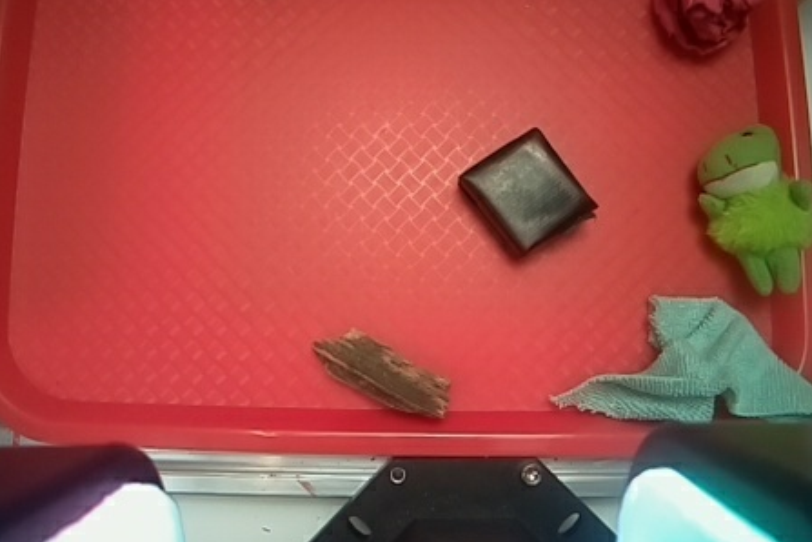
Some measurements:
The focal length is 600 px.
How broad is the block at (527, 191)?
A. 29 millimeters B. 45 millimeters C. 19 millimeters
B
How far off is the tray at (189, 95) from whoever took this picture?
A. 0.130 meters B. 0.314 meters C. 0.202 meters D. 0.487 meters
B
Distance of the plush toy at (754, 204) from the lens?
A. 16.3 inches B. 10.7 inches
B
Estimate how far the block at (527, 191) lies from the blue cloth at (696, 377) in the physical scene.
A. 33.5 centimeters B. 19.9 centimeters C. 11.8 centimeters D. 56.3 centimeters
C
